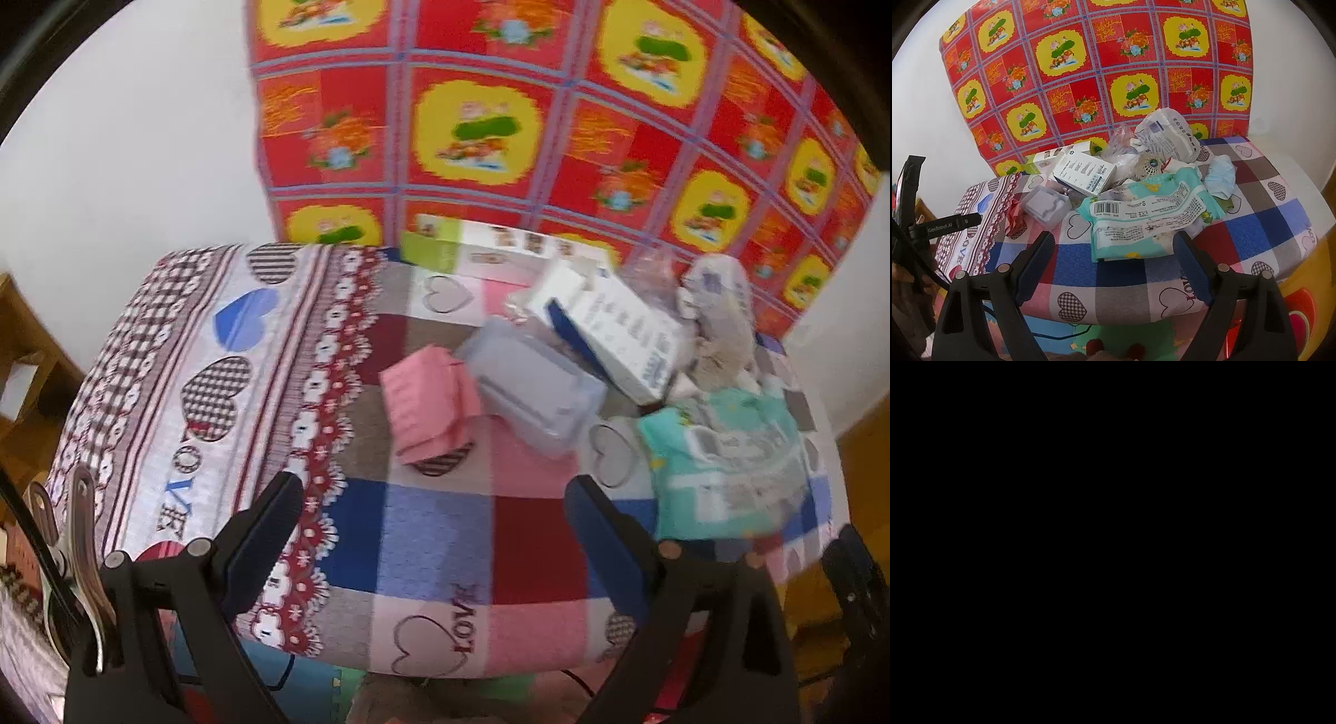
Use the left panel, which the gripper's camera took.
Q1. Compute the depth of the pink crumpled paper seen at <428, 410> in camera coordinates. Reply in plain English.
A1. Roughly 23.4 cm.

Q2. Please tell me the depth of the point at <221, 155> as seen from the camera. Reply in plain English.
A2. 24.4 cm, roughly.

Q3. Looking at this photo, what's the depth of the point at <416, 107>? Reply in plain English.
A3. Approximately 23.3 cm.

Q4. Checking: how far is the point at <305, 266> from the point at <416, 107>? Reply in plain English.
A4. Straight line: 19.5 cm.

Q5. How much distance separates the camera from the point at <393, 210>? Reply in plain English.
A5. The camera is 33.0 cm from the point at <393, 210>.

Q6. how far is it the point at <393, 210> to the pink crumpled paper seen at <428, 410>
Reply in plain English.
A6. I get 22.5 cm.

